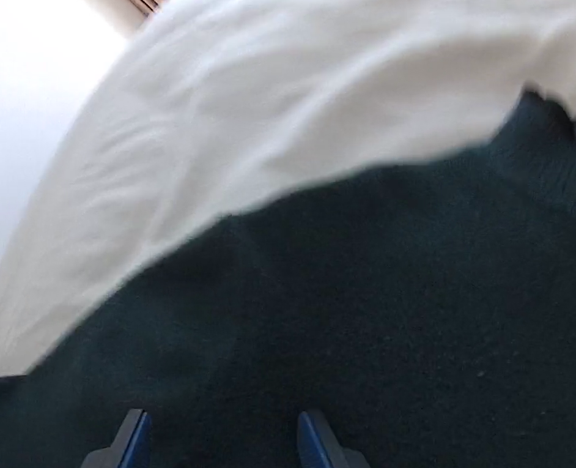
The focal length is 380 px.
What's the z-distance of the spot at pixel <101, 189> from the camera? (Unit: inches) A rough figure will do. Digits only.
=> 11
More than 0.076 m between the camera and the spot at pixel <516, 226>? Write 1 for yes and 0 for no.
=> 1
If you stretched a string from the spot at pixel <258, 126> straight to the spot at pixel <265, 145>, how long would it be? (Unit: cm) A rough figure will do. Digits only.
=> 2
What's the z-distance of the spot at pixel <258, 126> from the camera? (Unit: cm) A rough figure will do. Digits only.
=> 22
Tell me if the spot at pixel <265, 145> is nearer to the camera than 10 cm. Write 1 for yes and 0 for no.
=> 0
